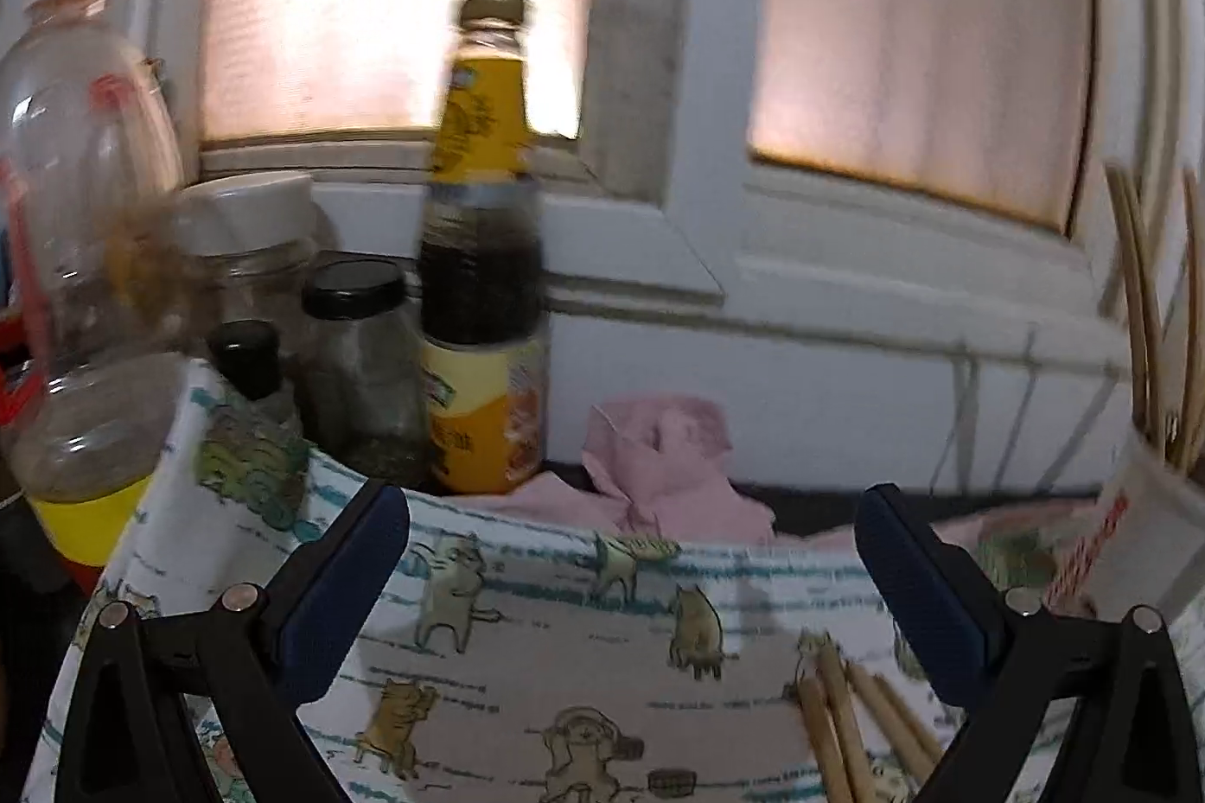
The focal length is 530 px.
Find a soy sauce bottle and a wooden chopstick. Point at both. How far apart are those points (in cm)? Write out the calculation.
Soy sauce bottle: at (483, 352), depth ~ 22.0 cm
Wooden chopstick: at (810, 696), depth ~ 16.4 cm
Offset in the image plane ~ 18.9 cm
Depth offset = 22.0 - 16.4 = 5.6 cm
Straight-line distance = sqrt(offset in the image plane**2 + depth offset**2) = sqrt(18.9**2 + 5.6**2) = 19.7 cm
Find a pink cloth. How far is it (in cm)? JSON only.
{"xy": [656, 454], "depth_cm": 24.4}
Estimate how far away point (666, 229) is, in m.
0.260
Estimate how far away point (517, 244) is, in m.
0.213
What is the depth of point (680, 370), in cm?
28.0
